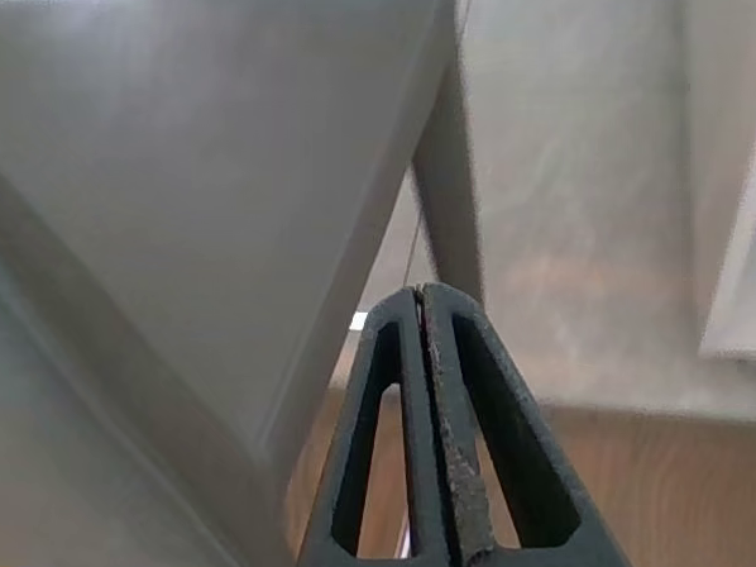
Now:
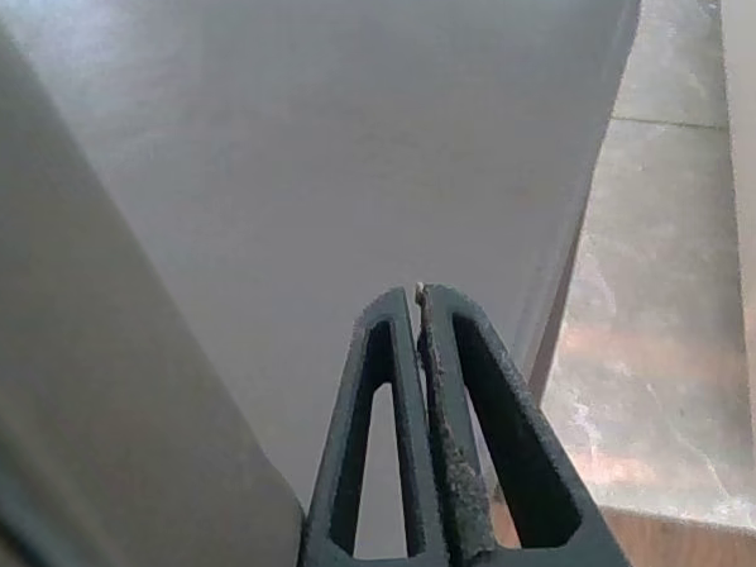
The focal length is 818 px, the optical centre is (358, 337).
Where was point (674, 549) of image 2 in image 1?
[642, 438]
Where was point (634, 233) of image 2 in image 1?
[608, 186]
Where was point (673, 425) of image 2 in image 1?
[643, 335]
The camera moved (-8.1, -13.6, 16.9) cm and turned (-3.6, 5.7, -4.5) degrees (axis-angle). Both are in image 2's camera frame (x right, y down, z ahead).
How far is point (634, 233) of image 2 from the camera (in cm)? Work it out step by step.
Same point in image 1: (608, 186)
Lens distortion: small
With the camera's turn undone = (608, 186) rotated by (3.6, -5.7, 4.5) degrees = (537, 154)
Disparity in x = 537 - 634 = -97 px
Pixels from centre = 537 - 358 = 179 px
Depth = (focal length × move right - pixels from centre × move ahead) / disparity = (818 × (-8.1) - 179 × 16.9) / (-97) = (-6625.8 - 3025.1) / (-97) = -9650.9 / (-97) = 99.5 cm
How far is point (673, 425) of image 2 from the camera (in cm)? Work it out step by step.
Same point in image 1: (643, 335)
Lens distortion: small
With the camera's turn undone = (643, 335) rotated by (3.6, -5.7, 4.5) degrees = (556, 303)
Disparity in y = 303 - 425 = -122 px
Pixels from centre = 303 - 337 = -34 px
Depth = (focal length × move down - pixels from centre × move ahead) / disparity = (818 × (-13.6) - (-34) × 16.9) / (-122) = (-11124.8 - (-574.6)) / (-122) = -10550.2 / (-122) = 86.5 cm
